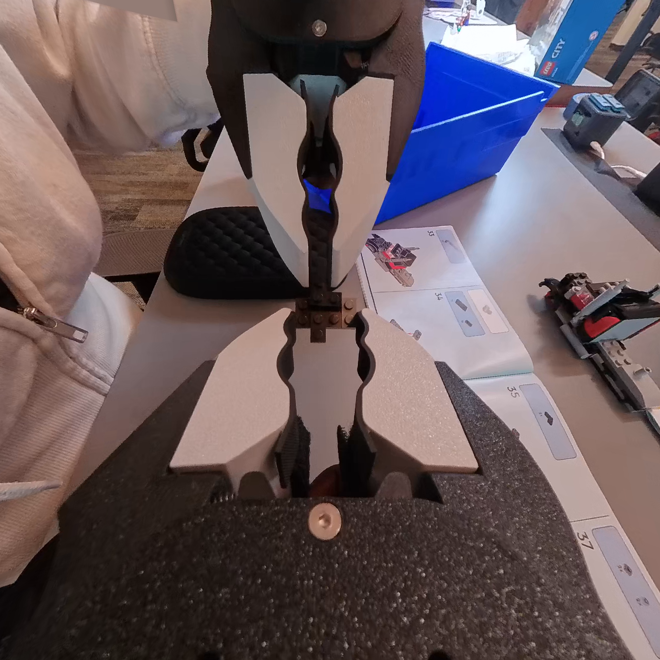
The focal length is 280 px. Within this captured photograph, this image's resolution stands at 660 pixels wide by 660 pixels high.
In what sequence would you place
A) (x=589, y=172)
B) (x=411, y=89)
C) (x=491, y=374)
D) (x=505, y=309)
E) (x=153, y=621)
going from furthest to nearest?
(x=589, y=172)
(x=505, y=309)
(x=491, y=374)
(x=411, y=89)
(x=153, y=621)

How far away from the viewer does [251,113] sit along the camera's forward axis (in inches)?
4.73

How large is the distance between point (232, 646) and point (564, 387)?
0.917ft

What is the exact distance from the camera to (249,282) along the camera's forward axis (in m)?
0.257

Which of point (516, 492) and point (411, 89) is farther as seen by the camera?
point (411, 89)

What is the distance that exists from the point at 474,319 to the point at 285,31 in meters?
0.243

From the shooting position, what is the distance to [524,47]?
2.088 feet

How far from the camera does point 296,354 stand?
9.31 inches

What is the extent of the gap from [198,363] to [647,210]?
1.930 ft

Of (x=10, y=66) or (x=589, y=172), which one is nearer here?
(x=10, y=66)

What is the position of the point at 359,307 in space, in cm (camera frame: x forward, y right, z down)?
(26.7, 2.8, -2.1)

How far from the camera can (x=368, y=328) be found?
0.112 meters

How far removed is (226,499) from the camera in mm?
65

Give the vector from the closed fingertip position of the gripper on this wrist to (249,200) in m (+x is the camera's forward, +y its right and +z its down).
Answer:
(0.212, -0.101, -0.158)

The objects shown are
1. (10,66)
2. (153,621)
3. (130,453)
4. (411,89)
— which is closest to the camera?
(153,621)

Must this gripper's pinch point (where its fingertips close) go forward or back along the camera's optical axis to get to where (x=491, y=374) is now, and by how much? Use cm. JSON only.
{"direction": "forward", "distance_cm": 8.7}

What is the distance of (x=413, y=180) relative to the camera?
1.010 ft

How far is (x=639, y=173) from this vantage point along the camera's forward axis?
1.323 ft

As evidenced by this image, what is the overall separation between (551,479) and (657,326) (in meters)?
0.206

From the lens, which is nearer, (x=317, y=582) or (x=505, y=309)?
(x=317, y=582)

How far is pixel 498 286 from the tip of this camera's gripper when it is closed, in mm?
231

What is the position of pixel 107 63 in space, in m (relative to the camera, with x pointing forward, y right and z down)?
(0.205, -0.165, -0.198)

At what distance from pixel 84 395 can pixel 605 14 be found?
0.909m

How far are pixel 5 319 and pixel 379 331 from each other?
184 mm

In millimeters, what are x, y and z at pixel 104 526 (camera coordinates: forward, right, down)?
(52, -42, 37)

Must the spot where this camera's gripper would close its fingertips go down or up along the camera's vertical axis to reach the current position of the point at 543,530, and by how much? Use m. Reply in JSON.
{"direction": "down", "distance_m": 0.047}

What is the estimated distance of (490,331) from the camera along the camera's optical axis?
25.4cm
